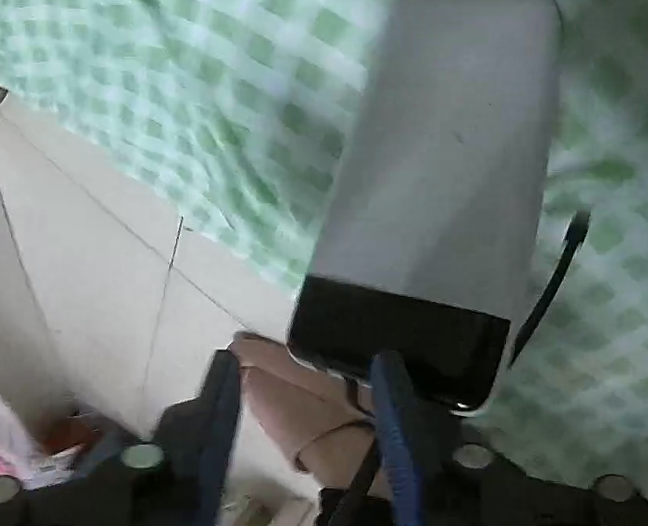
What is the distance between the camera and point (184, 74)?
Approximately 22.0 centimetres
i need the depth for point (485, 106)
Approximately 11.9 centimetres
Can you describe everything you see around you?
A flat grey device with a glossy black end and a short black cable is in front of me, over a green and white checked cloth. Below it are a person's bare foot and pale floor tiles, with some blurry clutter in the lower left corner. Dark gripper parts show along the bottom edge of my view.
What is the true 3D distance from point (184, 74) to the power bank near (439, 191)?
Approximately 15.9 centimetres
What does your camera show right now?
It shows a grey and black rectangular device with a black cable against a green checked cloth, with a bare foot and a tiled floor nearby.
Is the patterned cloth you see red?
No, it's green and white.
How far does the camera sit from the power bank near (439, 191)?
Approximately 12.0 centimetres
